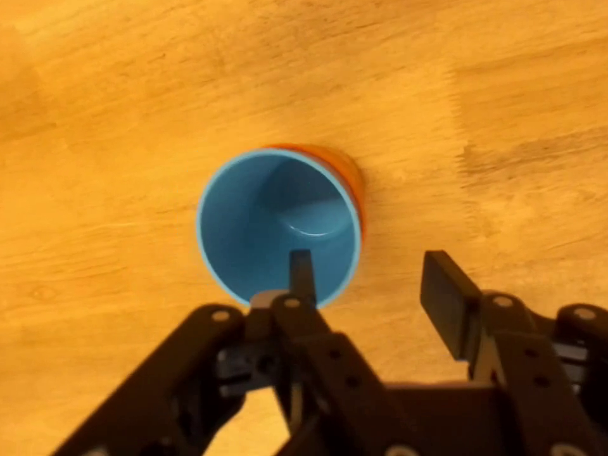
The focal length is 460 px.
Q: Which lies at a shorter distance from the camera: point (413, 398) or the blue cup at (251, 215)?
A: Should be point (413, 398).
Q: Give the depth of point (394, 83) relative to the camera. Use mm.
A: Around 279mm.
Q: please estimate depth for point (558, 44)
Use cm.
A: 25.3cm, roughly.
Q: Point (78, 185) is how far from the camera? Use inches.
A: I'd estimate 14.1in.
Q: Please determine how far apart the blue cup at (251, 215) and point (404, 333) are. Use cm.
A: My estimate is 13.7cm.
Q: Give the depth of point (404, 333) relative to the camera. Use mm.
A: It's 325mm away.
